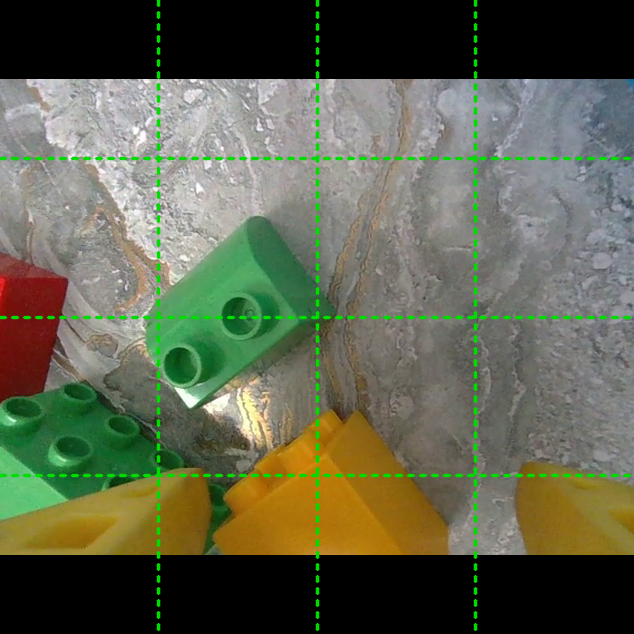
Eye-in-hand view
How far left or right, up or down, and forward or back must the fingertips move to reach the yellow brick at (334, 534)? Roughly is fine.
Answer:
left by 6mm, down by 1mm, back by 11mm
